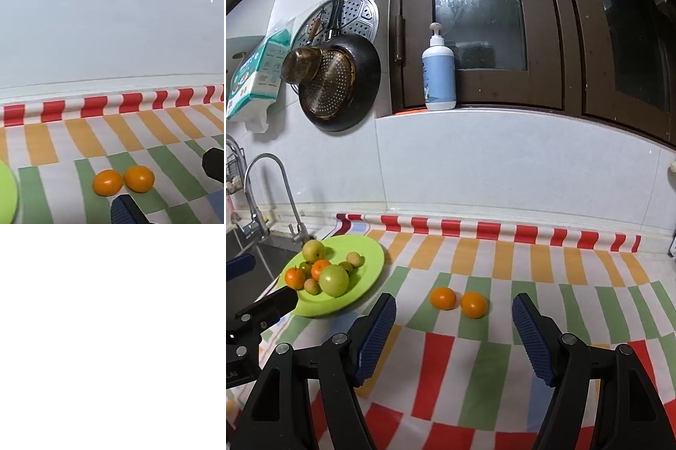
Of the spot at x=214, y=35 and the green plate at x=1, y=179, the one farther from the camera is the spot at x=214, y=35.
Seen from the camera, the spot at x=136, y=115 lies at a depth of 49 cm.
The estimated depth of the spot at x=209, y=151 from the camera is 16 cm.
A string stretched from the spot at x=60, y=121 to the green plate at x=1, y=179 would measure 18 cm.
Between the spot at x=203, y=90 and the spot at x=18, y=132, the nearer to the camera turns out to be the spot at x=18, y=132.
